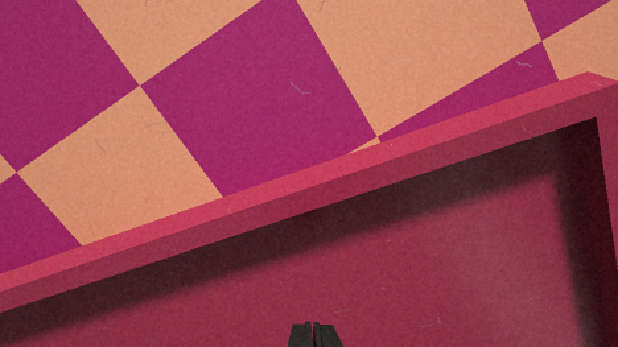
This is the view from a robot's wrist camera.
> Gripper needs to face the surface at (256,37). What's the shift across and up/down?
[A] 14mm left, then 67mm up [B] 14mm left, then 67mm down
A
> Given the gripper's current pointing direction, how far ahead of the fingertips is the tray at (412,284)?
[A] 17mm [B] 36mm [C] 8mm [D] 77mm
B
> Give the distance from the end effector fingertips to the surface at (320,178).
[A] 76mm [B] 24mm [C] 43mm [D] 134mm
C
